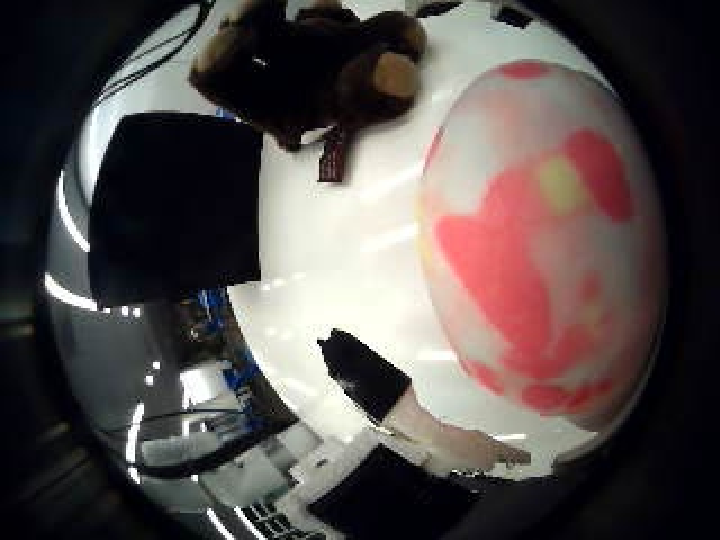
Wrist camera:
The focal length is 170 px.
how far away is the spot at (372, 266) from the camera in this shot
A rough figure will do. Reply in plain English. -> It's about 12 centimetres away.
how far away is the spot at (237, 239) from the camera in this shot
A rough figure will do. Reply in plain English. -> It's about 22 centimetres away.
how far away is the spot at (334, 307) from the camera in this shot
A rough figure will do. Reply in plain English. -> It's about 15 centimetres away.
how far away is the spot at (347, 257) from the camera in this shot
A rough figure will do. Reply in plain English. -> It's about 13 centimetres away.
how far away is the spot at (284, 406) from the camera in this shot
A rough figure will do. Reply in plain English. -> It's about 259 centimetres away.
